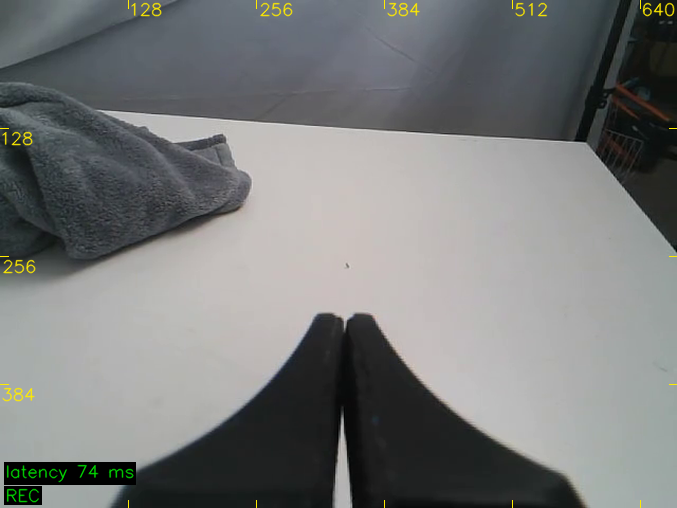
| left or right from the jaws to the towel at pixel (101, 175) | left |
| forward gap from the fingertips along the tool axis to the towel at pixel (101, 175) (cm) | 28.9 |
